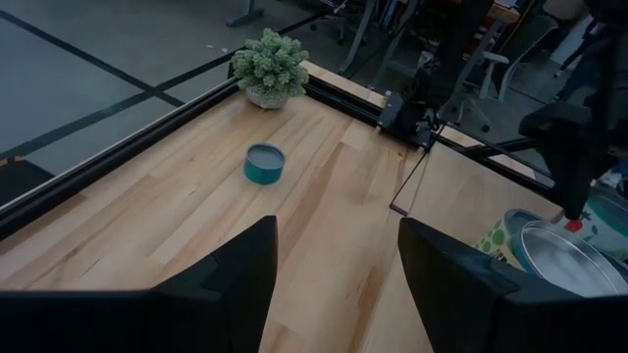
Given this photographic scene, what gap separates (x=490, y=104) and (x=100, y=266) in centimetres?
373.6

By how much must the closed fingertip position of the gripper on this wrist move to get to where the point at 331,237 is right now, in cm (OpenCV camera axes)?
(1.2, 6.8, 36.5)

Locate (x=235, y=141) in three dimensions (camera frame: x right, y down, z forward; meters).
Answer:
(-0.145, -0.068, 0.574)

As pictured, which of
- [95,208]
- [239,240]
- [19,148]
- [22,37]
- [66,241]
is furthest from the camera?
[22,37]

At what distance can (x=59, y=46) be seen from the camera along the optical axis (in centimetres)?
221.4

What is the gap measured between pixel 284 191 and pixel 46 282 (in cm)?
30.9

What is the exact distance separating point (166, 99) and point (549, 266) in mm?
2328

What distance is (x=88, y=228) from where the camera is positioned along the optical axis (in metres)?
0.373

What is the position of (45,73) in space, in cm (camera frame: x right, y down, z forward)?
(-169.9, -66.9, 197.4)

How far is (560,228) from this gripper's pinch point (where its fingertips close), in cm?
19.1

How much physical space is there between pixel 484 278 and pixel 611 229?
323 mm

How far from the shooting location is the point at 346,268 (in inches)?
17.38

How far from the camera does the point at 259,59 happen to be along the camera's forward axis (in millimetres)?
580

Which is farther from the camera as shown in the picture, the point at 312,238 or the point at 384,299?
the point at 312,238

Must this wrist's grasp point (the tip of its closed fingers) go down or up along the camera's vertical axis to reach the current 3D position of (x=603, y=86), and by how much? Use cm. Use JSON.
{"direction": "up", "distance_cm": 11.4}

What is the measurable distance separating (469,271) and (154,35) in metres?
3.253

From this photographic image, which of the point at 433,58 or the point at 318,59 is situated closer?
the point at 433,58

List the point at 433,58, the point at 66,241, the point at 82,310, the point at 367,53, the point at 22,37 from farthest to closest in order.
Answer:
the point at 367,53 → the point at 22,37 → the point at 433,58 → the point at 66,241 → the point at 82,310

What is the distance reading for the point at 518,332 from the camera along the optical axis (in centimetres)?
5.5

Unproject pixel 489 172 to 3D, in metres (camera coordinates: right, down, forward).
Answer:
(0.246, -0.011, 0.450)

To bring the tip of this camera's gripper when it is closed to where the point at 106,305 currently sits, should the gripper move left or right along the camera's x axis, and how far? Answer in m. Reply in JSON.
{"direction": "left", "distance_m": 0.033}

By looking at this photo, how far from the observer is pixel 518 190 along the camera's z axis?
0.438 m

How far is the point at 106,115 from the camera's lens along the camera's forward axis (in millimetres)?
1855

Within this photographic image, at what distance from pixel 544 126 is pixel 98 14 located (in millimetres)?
3442

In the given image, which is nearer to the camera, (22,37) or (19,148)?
(19,148)

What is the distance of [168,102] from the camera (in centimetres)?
210.4

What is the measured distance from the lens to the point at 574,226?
0.304 m
